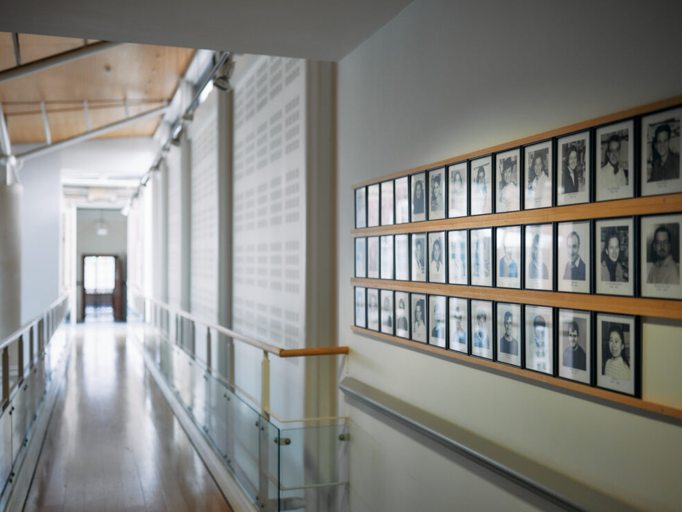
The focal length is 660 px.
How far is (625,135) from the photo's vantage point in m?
2.10

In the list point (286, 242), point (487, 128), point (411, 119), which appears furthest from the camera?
point (286, 242)

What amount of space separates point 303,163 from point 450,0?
2539 mm

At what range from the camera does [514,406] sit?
106 inches

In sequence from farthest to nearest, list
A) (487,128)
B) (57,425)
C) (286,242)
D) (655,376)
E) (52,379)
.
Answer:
1. (52,379)
2. (57,425)
3. (286,242)
4. (487,128)
5. (655,376)

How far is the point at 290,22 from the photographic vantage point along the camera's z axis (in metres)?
3.73

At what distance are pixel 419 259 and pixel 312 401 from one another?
2256 mm

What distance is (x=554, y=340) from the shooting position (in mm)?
2419

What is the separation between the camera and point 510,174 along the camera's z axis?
266cm

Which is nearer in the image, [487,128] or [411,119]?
[487,128]

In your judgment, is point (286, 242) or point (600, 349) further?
point (286, 242)

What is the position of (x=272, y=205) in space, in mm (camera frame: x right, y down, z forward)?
(-679, -502, 6551)

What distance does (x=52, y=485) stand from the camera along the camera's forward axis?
542 cm

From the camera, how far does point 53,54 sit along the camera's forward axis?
9281mm

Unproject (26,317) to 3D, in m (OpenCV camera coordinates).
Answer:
(-7.13, 1.38, 14.90)

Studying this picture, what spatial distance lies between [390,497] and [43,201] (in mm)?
13552

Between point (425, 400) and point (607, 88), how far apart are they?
186cm

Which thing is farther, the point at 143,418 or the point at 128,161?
the point at 128,161

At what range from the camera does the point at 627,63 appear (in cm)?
210

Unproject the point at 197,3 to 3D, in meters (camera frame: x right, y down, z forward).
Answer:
(-0.75, -1.33, 3.46)

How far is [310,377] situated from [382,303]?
5.24ft

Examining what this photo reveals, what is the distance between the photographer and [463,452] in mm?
2911

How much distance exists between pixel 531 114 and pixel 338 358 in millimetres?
2780
